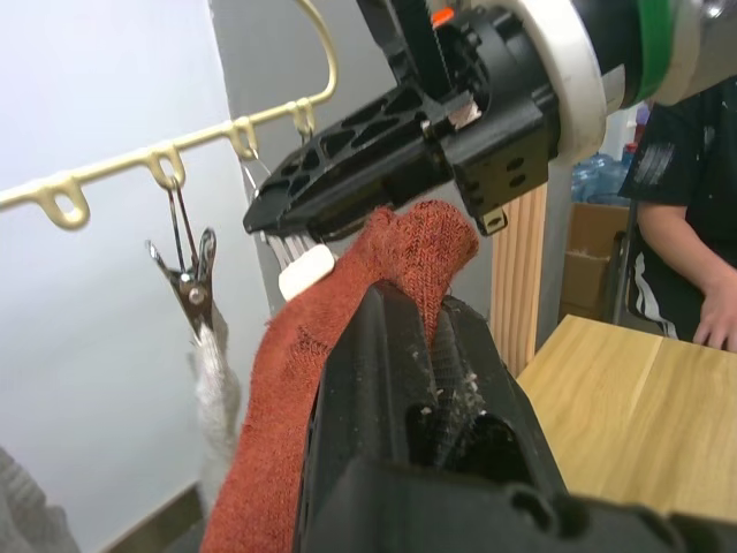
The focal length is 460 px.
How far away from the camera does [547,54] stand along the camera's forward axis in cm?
11.5

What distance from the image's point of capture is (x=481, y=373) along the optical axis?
68 mm

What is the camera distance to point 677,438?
0.421 m

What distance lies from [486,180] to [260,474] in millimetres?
91

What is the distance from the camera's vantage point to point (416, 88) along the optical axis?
12.6cm

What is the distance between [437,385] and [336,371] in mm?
16

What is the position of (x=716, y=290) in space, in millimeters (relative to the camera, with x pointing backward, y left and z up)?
(-736, -569, -24)

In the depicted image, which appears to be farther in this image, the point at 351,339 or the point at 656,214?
the point at 656,214

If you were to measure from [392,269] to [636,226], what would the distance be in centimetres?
93.3

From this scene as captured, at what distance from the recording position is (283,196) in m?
0.144

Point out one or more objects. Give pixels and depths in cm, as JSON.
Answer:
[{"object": "rust-red sock", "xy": [294, 369], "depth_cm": 11.2}]

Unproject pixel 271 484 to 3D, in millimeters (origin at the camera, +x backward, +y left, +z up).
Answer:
(-90, 19, -41)

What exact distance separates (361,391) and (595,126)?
10.5 cm

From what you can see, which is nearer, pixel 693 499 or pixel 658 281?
pixel 693 499

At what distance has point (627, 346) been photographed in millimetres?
531

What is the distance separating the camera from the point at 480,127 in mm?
116

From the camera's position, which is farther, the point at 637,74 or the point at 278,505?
the point at 637,74

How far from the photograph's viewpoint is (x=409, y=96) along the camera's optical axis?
0.130 metres
